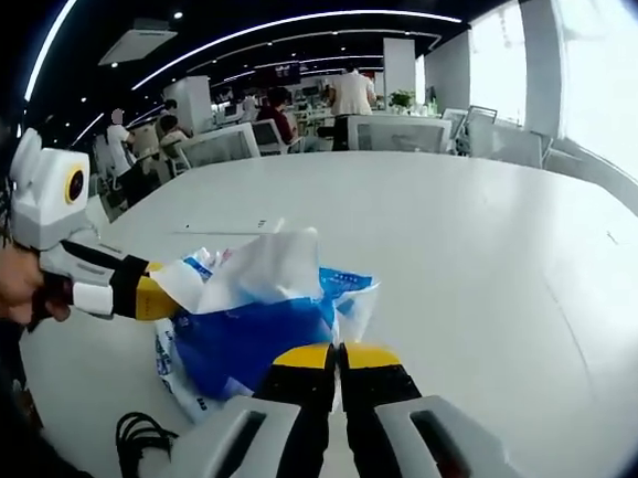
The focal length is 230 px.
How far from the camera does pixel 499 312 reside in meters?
0.224

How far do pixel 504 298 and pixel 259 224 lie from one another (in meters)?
0.458

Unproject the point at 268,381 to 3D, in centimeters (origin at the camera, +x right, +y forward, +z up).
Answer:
(-1.9, 7.4, -5.3)

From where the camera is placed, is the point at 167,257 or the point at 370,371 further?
the point at 167,257

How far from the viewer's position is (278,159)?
920 mm

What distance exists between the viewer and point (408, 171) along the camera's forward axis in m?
0.671

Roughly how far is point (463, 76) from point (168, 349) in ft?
14.215

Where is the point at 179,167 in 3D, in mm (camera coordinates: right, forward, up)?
(-1921, 2662, 971)

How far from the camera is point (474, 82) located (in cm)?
231.5

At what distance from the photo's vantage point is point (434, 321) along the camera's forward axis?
0.239 m

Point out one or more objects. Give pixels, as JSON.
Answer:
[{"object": "black cable", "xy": [141, 433]}, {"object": "pack", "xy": [252, 328]}]

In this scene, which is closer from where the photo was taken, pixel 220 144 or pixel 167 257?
pixel 167 257

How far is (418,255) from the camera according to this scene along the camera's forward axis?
341mm

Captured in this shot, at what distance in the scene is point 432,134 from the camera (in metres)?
0.814

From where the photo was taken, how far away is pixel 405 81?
363.0 centimetres

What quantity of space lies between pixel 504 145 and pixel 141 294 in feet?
4.939

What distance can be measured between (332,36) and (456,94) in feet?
10.341

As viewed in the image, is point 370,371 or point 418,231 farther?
point 418,231
